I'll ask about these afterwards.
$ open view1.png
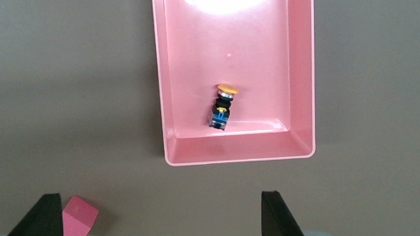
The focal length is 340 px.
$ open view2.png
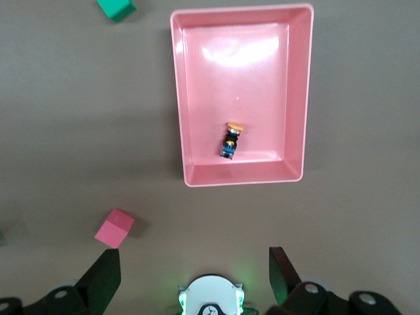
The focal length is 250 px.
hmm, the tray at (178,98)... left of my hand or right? left
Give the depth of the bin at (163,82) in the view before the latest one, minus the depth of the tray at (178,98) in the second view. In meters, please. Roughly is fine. 0.09
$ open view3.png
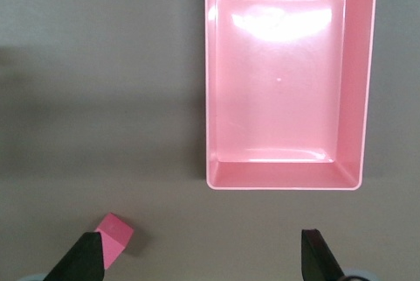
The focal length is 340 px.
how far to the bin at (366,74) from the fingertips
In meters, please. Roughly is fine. 0.41
